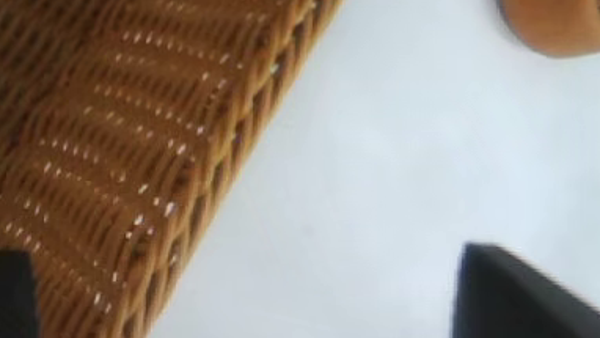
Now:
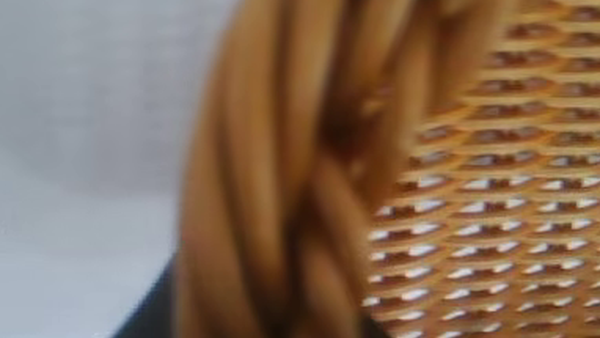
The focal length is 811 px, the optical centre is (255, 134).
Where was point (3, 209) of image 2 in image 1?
out of view
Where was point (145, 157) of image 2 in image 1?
out of view
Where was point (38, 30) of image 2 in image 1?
out of view
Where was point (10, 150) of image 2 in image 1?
out of view
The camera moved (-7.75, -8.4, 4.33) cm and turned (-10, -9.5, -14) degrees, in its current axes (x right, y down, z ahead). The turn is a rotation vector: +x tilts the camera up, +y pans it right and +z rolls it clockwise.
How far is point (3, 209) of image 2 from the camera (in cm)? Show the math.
Same point in image 1: out of view, so can't triangulate
Depth by eye ≈ 20.0 cm
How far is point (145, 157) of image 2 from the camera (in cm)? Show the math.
Same point in image 1: out of view, so can't triangulate
Depth by eye ≈ 20.7 cm
